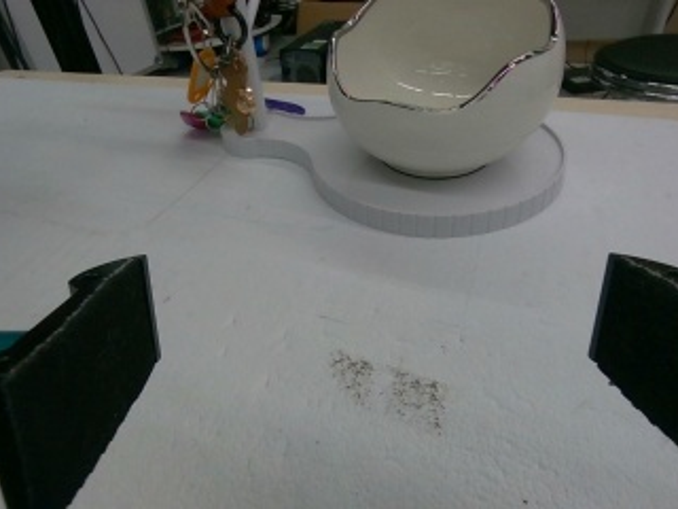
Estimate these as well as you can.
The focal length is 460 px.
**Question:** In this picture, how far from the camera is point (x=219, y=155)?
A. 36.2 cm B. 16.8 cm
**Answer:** A.

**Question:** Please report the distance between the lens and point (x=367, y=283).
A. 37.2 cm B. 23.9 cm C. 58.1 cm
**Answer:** B.

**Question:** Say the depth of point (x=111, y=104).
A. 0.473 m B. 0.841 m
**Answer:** A.

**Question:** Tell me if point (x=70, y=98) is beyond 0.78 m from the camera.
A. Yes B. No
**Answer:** B.

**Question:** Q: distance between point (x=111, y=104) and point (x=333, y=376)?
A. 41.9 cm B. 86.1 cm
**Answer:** A.

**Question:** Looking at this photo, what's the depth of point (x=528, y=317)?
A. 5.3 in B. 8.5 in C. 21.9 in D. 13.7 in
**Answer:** B.

